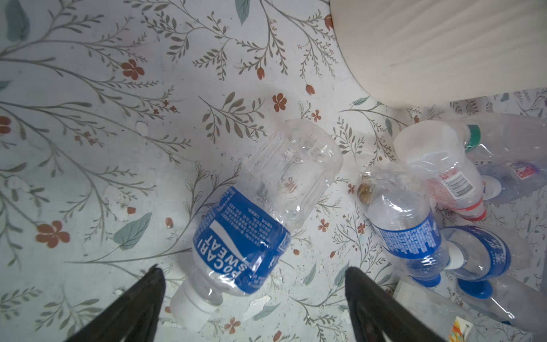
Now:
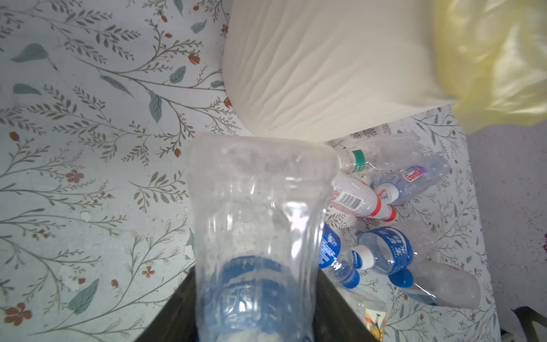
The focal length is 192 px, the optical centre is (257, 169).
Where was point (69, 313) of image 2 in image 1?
[113, 246]
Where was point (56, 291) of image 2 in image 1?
[100, 216]
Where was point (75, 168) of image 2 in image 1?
[134, 58]
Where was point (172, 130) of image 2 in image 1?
[258, 39]
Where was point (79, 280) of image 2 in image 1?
[129, 209]
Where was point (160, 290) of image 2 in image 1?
hidden
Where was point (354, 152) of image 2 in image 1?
[469, 127]
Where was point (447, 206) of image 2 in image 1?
[523, 219]
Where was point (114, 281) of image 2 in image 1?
[168, 220]
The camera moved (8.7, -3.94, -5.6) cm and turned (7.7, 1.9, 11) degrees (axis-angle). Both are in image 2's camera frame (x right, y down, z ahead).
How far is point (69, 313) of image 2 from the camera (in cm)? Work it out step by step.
In image 1: (113, 246)
Lens distortion: small, but non-square pixels can throw off triangulation
Depth by eye ≈ 19.3 cm
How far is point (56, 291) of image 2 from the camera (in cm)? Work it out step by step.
In image 1: (100, 216)
Lens distortion: small, but non-square pixels can throw off triangulation
Depth by eye ≈ 19.2 cm
